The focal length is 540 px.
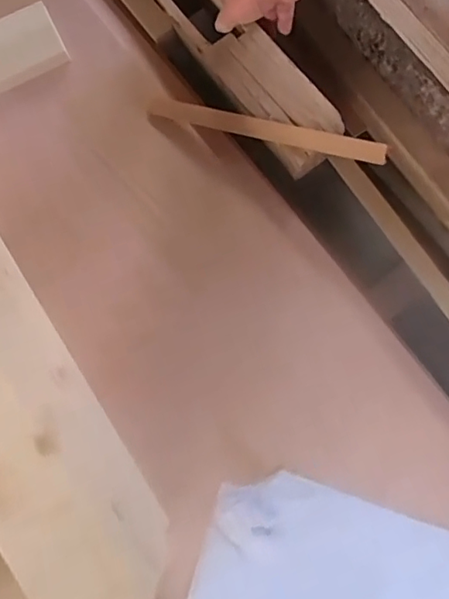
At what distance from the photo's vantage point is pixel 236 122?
1.993 feet

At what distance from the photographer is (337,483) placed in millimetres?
645

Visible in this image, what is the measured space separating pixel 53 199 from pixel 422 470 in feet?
1.685

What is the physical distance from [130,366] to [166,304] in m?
0.075

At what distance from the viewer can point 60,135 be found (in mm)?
647

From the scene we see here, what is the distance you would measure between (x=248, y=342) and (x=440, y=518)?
0.259m

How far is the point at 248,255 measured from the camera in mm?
656

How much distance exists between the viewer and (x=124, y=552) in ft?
1.526

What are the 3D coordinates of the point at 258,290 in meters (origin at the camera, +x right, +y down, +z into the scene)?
(0.040, -0.020, 0.663)

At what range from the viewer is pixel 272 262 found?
661mm

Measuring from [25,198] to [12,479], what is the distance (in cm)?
33.2

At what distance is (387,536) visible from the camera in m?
0.650

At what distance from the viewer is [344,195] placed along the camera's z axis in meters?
0.851

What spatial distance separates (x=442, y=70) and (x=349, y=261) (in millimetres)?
364

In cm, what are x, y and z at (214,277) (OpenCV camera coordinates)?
(-1.1, -3.6, 65.4)

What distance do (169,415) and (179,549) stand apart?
0.402 feet

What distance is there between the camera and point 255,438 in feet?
2.131

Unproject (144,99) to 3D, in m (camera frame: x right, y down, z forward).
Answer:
(-0.099, -0.248, 0.621)
